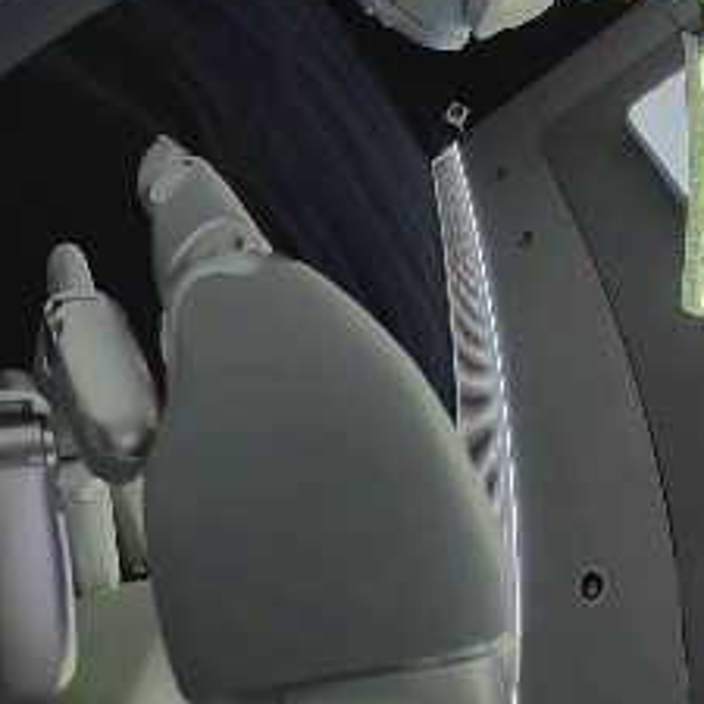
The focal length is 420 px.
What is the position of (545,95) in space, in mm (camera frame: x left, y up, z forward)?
(-1320, 1230, 2491)

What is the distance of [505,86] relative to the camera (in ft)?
8.626

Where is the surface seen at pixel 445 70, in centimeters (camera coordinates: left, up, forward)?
(-68.6, 138.7, 253.2)

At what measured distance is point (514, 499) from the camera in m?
1.605

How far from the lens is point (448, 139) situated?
276.5 centimetres

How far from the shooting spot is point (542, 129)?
7.885ft

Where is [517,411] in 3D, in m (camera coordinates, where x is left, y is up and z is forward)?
(-0.699, -0.193, 1.767)

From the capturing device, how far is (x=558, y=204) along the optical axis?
6.933 ft

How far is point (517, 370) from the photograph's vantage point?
1857mm

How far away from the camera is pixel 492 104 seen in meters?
2.689

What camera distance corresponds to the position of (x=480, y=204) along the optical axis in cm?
247.2

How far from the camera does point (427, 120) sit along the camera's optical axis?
2681mm
